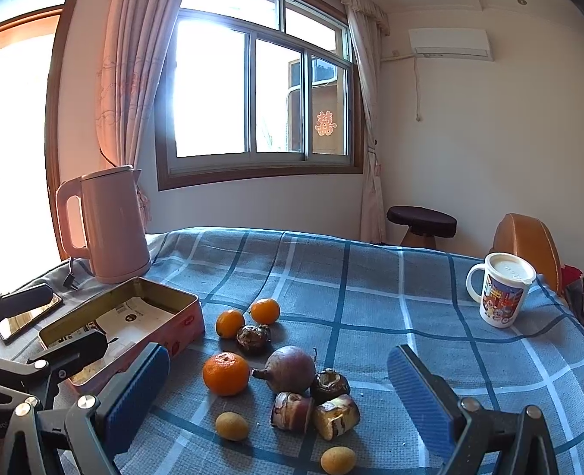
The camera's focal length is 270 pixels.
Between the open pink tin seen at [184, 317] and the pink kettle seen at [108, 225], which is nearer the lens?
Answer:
the open pink tin
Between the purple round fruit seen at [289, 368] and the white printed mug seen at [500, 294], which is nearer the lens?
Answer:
the purple round fruit
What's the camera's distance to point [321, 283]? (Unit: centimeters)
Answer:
45.0 centimeters
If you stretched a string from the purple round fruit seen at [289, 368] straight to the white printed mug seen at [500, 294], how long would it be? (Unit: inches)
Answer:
13.3 inches
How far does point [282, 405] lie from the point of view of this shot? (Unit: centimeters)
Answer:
18.6 centimeters
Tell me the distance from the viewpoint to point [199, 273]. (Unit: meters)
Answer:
0.484 meters
